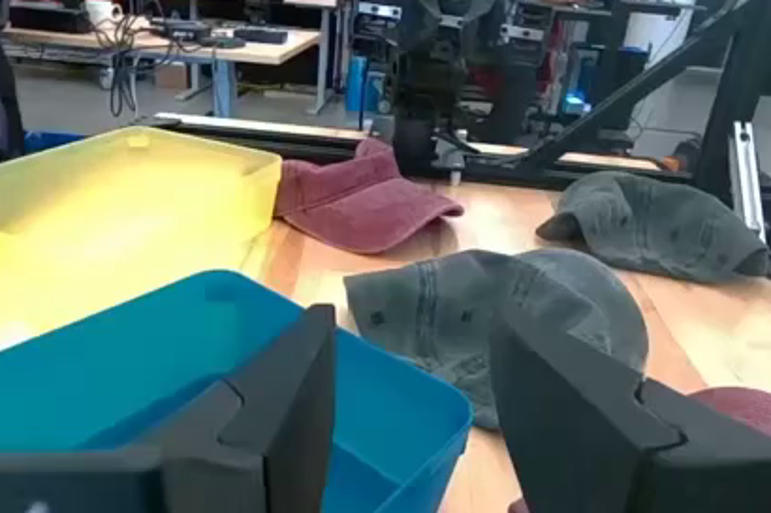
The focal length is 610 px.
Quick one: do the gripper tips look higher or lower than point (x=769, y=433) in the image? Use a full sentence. The gripper tips are higher in the image.
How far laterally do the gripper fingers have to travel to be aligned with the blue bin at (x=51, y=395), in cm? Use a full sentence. Lining my fingers up with the blue bin at (x=51, y=395) takes a sideways move of 16.6 centimeters to the left.
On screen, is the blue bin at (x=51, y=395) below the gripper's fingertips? Yes.
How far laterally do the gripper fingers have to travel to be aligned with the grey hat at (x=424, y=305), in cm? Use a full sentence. Lining my fingers up with the grey hat at (x=424, y=305) takes a sideways move of 3.2 centimeters to the right.
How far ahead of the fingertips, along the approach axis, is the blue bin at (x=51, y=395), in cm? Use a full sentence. The blue bin at (x=51, y=395) lies ahead of the gripper tips, along the gripper axis, by 16.1 centimeters.
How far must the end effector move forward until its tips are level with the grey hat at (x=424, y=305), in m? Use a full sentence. The forward distance from the fingertips along the gripper's axis to the grey hat at (x=424, y=305) is 0.278 meters.
